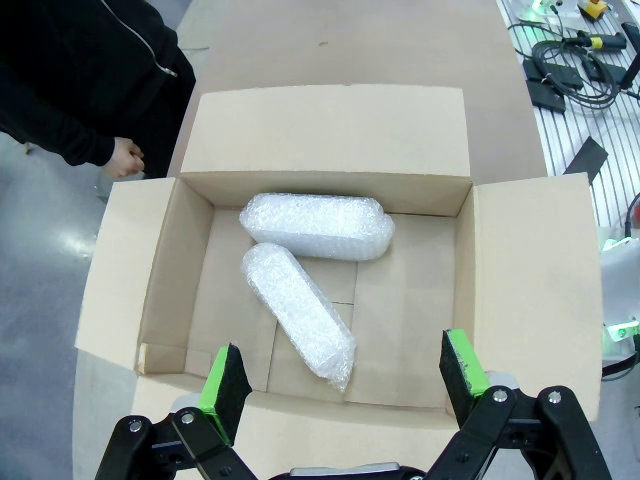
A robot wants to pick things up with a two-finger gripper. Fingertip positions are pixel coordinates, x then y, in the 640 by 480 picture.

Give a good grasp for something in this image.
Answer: [[280, 333], [333, 291]]

